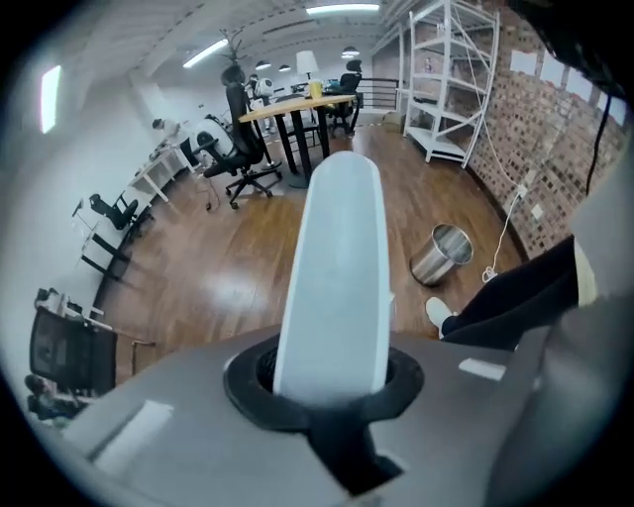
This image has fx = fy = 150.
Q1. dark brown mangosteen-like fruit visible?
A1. no

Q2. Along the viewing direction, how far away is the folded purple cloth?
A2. I can't answer that: there isn't a folded purple cloth in the photo.

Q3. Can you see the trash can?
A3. yes

